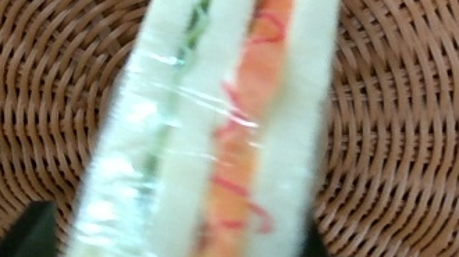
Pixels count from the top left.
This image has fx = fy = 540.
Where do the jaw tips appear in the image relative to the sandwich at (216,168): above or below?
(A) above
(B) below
B

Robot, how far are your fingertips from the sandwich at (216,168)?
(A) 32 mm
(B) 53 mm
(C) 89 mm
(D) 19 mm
B

